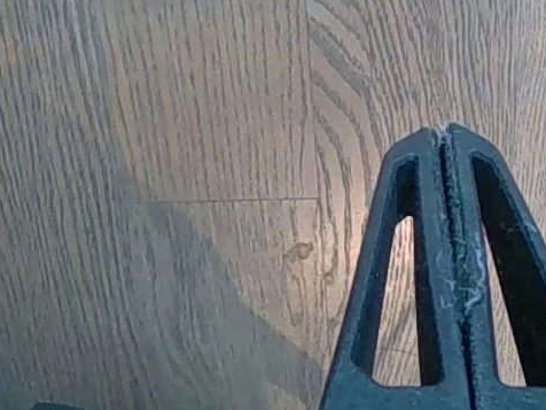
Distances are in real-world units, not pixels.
* **Euclidean the spot at 73,18–the spot at 342,177:** 188 millimeters
* **viewer distance to the spot at 76,33:** 462 millimeters
* **the spot at 16,215 depth:** 525 millimeters
* **the spot at 73,18 depth value:** 458 millimeters
* **camera range gap the spot at 216,355 over the spot at 342,177:** 77 millimeters
